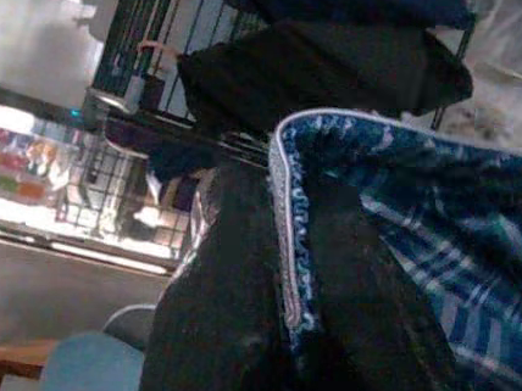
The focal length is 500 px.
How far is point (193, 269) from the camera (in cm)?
6.2
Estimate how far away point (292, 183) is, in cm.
7.4
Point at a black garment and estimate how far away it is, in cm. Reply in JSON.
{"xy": [290, 68], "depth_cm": 71.5}
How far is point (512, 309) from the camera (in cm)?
11.2
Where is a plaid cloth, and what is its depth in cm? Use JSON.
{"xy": [472, 210], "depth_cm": 10.4}
